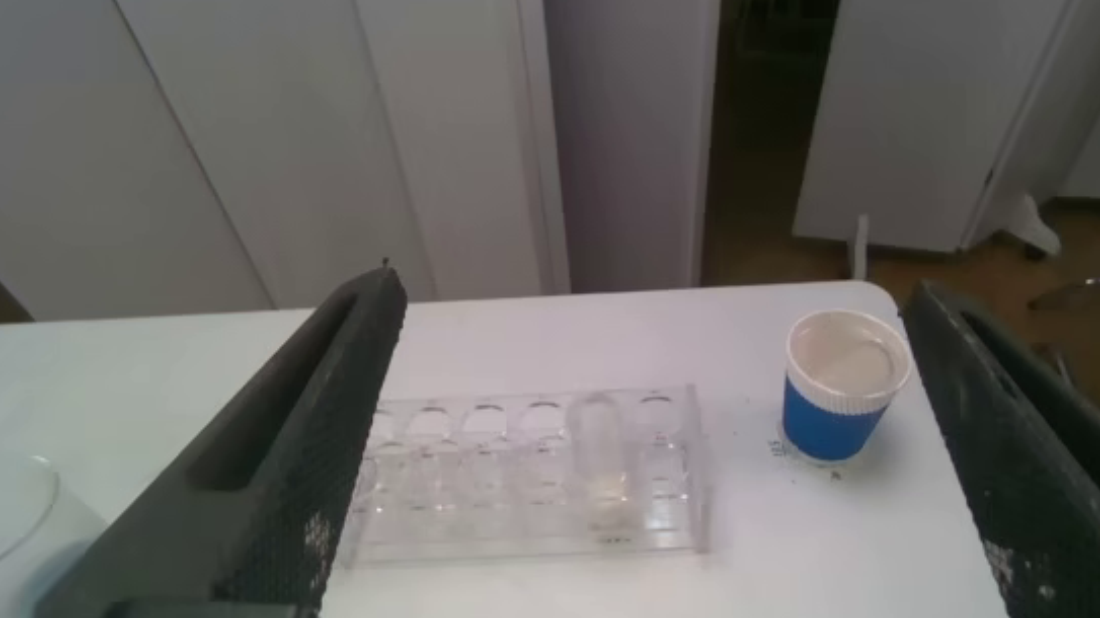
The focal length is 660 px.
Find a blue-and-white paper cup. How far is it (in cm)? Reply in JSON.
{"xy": [849, 351], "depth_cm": 42.0}
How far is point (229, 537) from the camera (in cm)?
6.8
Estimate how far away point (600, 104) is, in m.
1.142
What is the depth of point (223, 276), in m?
1.459
